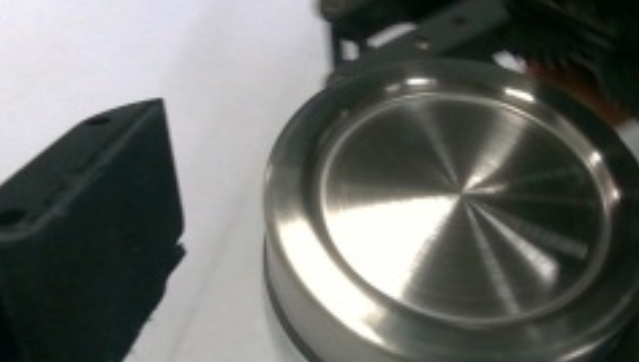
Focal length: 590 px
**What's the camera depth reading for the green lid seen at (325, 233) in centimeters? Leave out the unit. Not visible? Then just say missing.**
missing

**What depth does the camera see the surface at (12, 265) at in centimeters? Leave out the unit.**
6.8

**Work out how far the surface at (172, 1) is from the surface at (243, 216). (in centimeters) Leave out the unit.**
14.7

**At which pixel can you see the lid, and how far away, in centimeters? Not visible? Then just say missing.**
(463, 210), 10.6 cm

